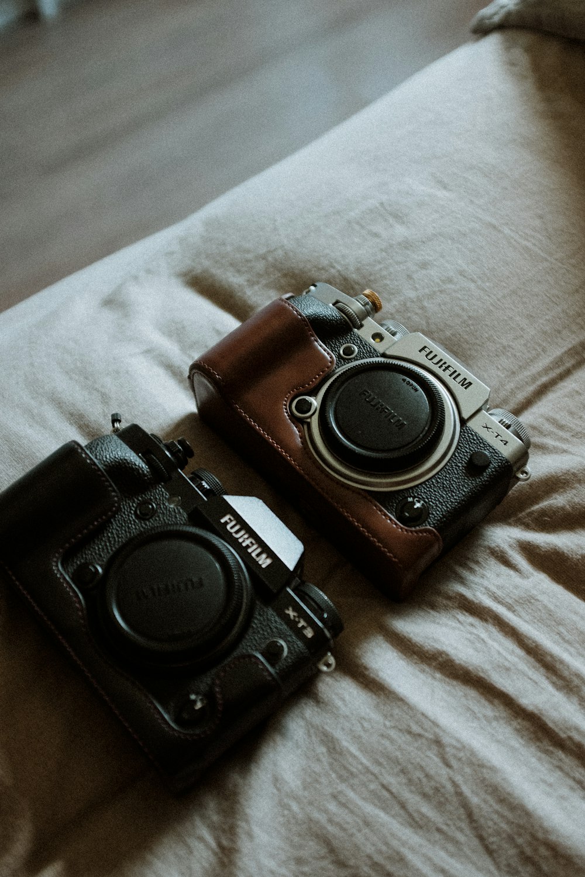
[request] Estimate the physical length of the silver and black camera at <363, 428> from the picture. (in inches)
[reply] 5.0
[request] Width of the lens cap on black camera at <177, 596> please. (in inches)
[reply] 2.1
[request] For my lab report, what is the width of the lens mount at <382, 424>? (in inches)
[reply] 2.4
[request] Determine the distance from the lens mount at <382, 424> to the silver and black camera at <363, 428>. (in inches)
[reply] 0.3
